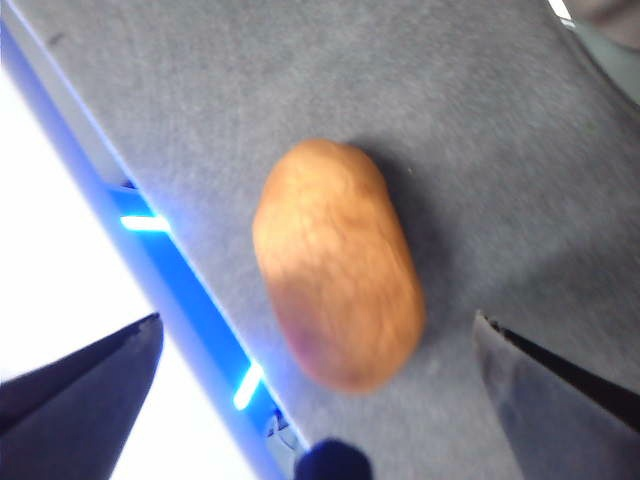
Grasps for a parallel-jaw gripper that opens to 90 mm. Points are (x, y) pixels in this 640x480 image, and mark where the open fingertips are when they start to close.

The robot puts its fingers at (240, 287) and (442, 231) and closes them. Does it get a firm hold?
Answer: Yes

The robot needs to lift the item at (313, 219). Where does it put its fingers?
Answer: [[250, 288], [430, 229]]

